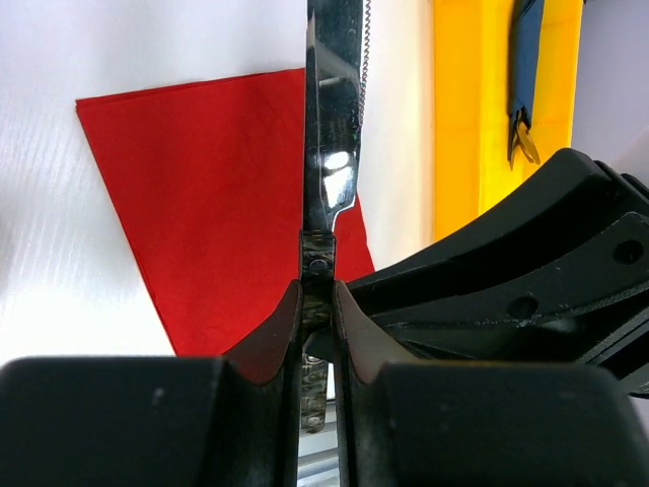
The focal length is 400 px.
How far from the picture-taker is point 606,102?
68.2 centimetres

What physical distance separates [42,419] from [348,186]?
10.7 cm

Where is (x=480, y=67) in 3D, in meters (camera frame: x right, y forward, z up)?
(0.147, 0.374, 0.169)

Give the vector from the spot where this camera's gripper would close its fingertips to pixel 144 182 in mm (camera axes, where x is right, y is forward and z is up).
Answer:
(-109, 96, 58)

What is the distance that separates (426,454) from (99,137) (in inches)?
9.84

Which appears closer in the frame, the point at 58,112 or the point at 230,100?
the point at 58,112

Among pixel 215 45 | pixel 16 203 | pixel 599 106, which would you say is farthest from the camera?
pixel 599 106

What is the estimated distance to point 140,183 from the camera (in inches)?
9.60

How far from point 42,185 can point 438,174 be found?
1.191 ft

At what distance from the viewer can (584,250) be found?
12.3 centimetres

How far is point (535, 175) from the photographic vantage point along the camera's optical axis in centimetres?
15.4

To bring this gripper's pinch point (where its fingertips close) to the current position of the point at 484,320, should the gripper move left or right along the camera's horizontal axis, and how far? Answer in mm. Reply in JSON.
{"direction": "right", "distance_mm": 57}

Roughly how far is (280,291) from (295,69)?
17.5 centimetres

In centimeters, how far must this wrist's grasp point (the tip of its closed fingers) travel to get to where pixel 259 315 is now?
17.7

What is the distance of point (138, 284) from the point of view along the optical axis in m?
0.25

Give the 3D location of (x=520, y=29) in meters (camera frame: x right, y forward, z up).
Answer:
(0.247, 0.497, 0.272)

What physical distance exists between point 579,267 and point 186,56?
0.811 feet

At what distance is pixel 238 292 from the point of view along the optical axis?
0.30 m

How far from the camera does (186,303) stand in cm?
27.5

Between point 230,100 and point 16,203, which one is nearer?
point 16,203

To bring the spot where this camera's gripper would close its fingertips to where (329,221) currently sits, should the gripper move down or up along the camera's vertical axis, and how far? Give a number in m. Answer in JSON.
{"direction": "up", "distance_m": 0.026}

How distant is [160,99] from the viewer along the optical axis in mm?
244

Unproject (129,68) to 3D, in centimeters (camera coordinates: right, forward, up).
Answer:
(-11.5, 23.1, 10.4)

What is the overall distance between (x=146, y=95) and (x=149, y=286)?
0.12m

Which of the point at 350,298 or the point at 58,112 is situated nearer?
the point at 350,298

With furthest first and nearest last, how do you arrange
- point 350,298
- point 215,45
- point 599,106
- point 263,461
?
point 599,106
point 215,45
point 350,298
point 263,461

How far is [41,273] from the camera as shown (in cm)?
21.7
